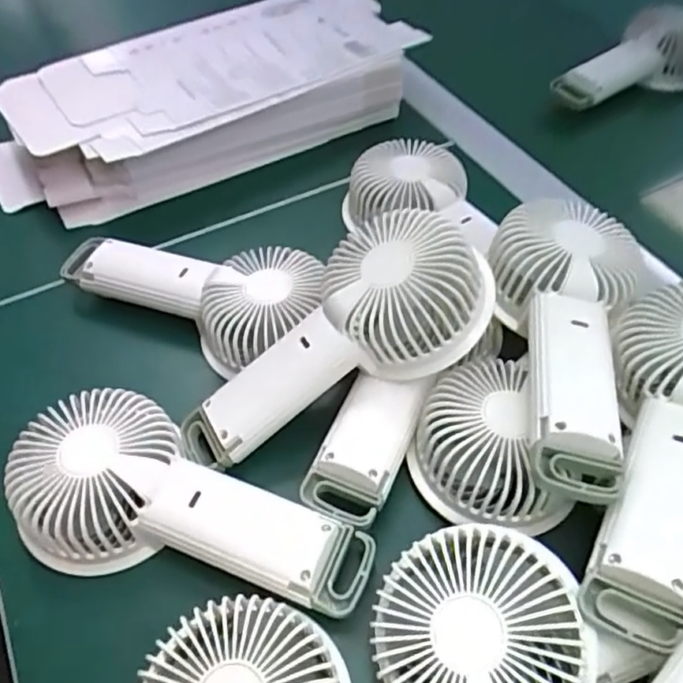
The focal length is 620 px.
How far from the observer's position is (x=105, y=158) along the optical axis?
44.9 cm

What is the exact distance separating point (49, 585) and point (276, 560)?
0.120 metres

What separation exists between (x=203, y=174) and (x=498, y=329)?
265 mm

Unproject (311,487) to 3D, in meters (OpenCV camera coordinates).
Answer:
(-0.015, 0.072, 0.310)

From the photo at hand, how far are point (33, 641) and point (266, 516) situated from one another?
13.0 centimetres

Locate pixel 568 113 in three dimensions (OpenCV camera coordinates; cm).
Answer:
(19.0, -19.1, 52.3)

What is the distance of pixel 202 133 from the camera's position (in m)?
0.452

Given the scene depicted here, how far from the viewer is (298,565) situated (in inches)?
10.79

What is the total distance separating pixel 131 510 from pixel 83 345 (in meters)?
0.183

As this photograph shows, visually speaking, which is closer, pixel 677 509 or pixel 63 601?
pixel 677 509

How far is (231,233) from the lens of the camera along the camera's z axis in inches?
18.42

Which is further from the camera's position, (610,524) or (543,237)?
(543,237)

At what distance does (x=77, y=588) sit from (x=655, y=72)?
57.3 centimetres

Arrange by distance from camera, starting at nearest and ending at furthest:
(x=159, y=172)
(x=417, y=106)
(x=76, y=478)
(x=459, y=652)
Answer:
1. (x=459, y=652)
2. (x=76, y=478)
3. (x=159, y=172)
4. (x=417, y=106)

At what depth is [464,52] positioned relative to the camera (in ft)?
1.681

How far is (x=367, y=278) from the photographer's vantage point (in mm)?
317

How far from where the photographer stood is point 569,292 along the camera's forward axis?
0.315 metres

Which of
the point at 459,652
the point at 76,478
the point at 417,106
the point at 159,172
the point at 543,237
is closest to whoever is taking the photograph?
the point at 459,652

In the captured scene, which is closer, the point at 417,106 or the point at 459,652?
the point at 459,652

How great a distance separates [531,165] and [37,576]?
0.510 metres

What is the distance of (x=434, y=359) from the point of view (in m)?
0.315

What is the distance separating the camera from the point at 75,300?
0.419m

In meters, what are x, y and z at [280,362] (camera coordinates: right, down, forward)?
(-0.032, 0.011, 0.329)
